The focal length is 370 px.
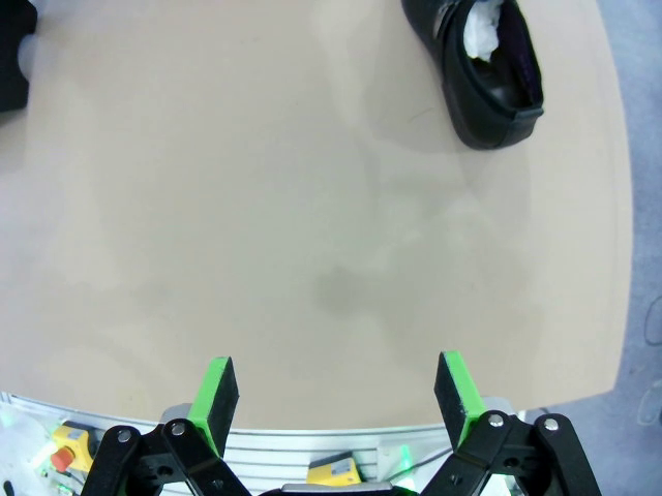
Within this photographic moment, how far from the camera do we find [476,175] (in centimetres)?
34.0

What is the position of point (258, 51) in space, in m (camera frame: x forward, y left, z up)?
(0.334, 0.073, 0.205)

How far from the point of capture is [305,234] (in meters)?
0.352

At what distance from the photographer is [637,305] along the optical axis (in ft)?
3.936

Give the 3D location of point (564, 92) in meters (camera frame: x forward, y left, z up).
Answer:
(0.325, -0.254, 0.176)

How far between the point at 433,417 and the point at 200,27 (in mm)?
489

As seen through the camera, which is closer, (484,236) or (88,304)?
(484,236)

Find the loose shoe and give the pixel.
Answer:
[482,67]

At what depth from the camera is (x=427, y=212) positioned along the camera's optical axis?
13.61 inches

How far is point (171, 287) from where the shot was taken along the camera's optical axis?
1.192 ft

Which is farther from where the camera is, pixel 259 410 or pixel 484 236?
pixel 259 410

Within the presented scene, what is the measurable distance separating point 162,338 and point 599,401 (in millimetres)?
1703

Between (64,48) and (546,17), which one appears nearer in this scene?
(546,17)

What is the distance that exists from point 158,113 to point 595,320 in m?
0.532

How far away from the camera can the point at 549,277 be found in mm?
348

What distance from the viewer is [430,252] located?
35.0 cm

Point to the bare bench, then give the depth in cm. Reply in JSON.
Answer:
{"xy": [259, 206], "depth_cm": 35.1}

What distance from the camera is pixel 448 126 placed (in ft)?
1.103

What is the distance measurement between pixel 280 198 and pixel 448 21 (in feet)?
0.725
